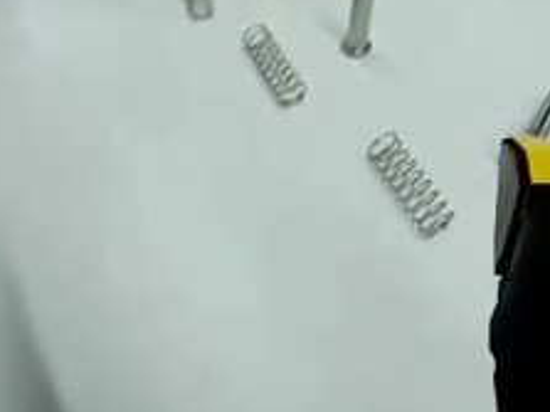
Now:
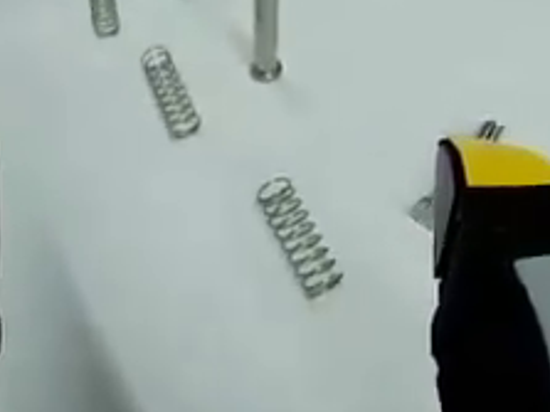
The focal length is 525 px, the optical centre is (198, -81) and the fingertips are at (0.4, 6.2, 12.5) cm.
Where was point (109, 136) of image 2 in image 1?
[217, 106]
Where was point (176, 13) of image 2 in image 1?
out of view
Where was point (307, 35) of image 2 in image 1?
[393, 16]
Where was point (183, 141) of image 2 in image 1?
[289, 109]
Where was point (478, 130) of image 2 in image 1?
[546, 96]
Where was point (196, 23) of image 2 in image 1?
[286, 7]
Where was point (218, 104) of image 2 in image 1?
[317, 76]
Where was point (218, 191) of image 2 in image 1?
[325, 151]
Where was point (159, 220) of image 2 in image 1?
[275, 178]
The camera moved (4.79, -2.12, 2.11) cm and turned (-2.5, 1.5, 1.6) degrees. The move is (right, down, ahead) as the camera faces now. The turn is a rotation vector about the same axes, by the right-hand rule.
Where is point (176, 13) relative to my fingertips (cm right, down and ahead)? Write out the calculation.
Match in image 1: out of view, so can't triangulate
Depth by eye ~ 30.6 cm
Right of the camera = (x - centre x) * depth / focal length = (176 - 198) * 30.6 / 525 = -1.3 cm
Down from the camera = (y - centre y) * depth / focal length = (13 - (-81)) * 30.6 / 525 = 5.5 cm
Offset = (right, down, depth) - fingertips = (-1.3, 5.5, 30.6) - (0.4, 6.2, 12.5) = (-1.7, -0.7, 18.1) cm
Would the fingertips close on that exact spot? no
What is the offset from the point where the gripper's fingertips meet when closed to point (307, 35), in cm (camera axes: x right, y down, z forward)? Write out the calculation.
Match in image 1: (393, 16)
Lens distortion: too large to triangulate
Depth by eye ~ 27.9 cm
Right of the camera ~ 5.9 cm
Down from the camera ~ 6.4 cm
Offset = (right, down, depth) - fingertips = (5.9, 6.4, 27.9) - (0.4, 6.2, 12.5) = (5.5, 0.2, 15.4) cm
Would the fingertips close on that exact spot? no
